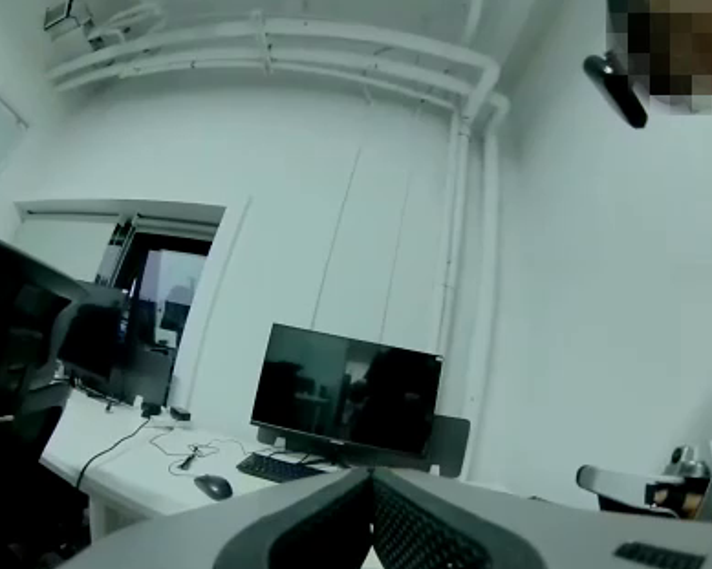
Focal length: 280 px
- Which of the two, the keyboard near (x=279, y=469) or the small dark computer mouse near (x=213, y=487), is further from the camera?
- It would be the keyboard.
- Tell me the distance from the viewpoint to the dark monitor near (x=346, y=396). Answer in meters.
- 0.872 m, roughly.
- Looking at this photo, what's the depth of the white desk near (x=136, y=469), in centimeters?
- It's about 45.9 cm away.
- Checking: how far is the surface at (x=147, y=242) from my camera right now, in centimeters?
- Depth: 154.0 cm.
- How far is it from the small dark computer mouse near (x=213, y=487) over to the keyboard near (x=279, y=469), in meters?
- Close to 0.261 m.
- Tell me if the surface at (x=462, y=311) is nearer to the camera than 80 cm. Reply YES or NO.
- NO.
